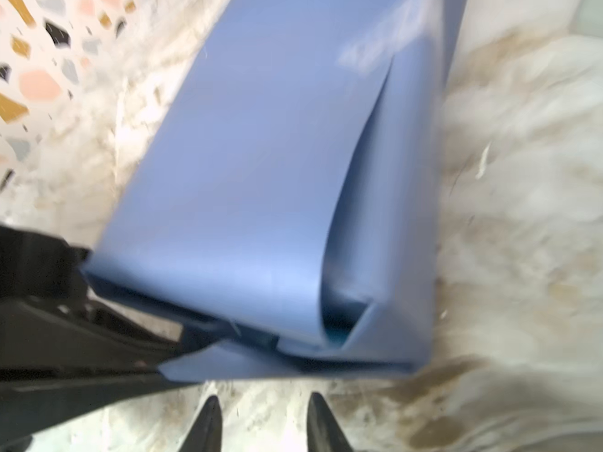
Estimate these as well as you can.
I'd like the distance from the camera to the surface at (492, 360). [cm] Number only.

13

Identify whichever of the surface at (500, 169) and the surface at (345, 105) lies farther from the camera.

surface at (500, 169)

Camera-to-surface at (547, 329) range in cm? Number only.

13

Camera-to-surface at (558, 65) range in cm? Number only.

18

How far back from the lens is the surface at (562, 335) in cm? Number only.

13

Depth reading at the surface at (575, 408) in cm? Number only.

12

